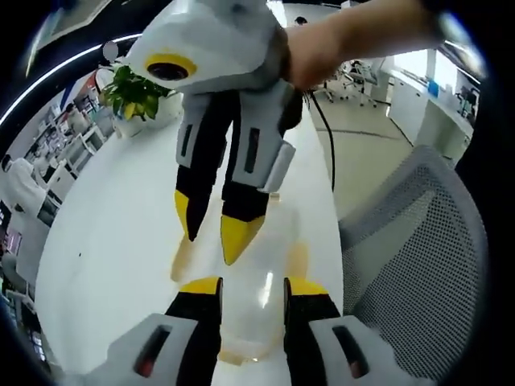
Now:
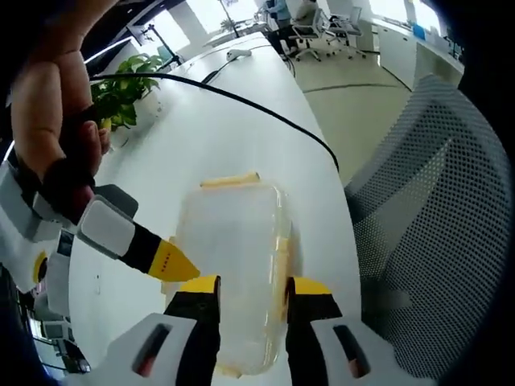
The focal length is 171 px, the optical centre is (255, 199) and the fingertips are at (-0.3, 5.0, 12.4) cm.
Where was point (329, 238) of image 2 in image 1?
[321, 258]
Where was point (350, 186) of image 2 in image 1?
[343, 221]
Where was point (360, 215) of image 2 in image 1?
[349, 244]
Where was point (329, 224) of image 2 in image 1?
[323, 247]
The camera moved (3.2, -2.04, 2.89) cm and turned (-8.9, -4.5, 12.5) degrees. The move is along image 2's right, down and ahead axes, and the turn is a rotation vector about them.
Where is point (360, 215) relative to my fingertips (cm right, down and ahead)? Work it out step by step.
Match in image 1: (349, 244)
Lens distortion: too large to triangulate
Estimated depth ~ 18.9 cm
Right of the camera ~ 13.6 cm
Down from the camera ~ 2.0 cm
From the fingertips = (right, down, depth) - fingertips = (13.6, 2.0, 18.9) - (-0.3, 5.0, 12.4) = (13.9, -3.0, 6.5) cm
Between the fingers? no
